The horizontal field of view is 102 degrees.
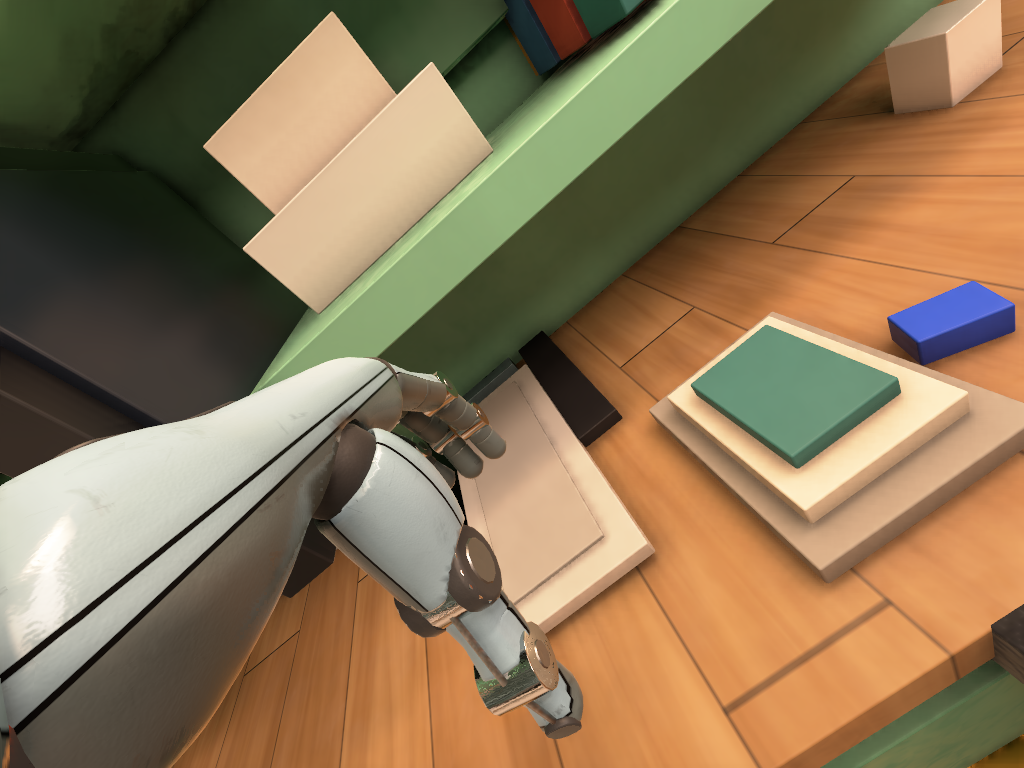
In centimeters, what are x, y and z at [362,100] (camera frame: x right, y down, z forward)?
(-14.3, -27.1, 39.5)

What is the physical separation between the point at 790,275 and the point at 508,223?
1.214ft

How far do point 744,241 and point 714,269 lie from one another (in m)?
0.059

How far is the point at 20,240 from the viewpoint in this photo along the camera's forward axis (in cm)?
28.4

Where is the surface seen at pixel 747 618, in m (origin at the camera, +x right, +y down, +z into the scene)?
(0.175, 0.174, 0.306)

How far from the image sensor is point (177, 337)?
0.343m

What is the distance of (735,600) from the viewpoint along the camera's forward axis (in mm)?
318

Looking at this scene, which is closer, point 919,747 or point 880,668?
point 880,668

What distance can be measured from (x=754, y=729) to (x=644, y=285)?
1.882ft

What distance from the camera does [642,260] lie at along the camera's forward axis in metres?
0.743

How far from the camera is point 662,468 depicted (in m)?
0.435

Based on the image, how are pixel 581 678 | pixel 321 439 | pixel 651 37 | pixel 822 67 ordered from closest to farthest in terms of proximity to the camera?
pixel 321 439
pixel 651 37
pixel 581 678
pixel 822 67

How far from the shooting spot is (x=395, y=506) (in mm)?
101

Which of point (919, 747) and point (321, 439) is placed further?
point (919, 747)

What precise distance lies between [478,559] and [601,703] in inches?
12.04

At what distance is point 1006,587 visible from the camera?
0.239 m

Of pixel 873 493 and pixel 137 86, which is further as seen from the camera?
pixel 137 86

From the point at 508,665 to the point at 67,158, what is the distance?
60.3 cm

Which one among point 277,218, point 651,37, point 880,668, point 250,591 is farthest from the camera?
point 277,218

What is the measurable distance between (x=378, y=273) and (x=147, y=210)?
29.6 cm

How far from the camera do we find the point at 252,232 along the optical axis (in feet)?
1.824

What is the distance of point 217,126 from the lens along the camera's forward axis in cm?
50.0

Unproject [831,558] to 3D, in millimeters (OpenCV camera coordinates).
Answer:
(215, 117, 278)
